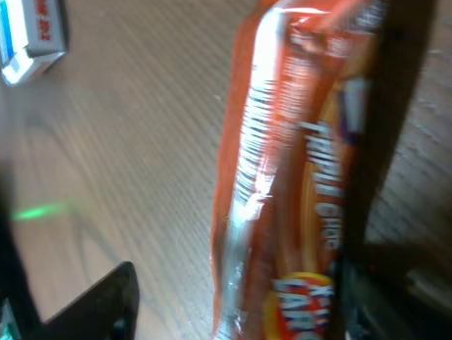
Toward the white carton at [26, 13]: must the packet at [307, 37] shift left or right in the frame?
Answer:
left
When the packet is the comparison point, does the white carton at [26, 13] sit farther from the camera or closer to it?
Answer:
farther
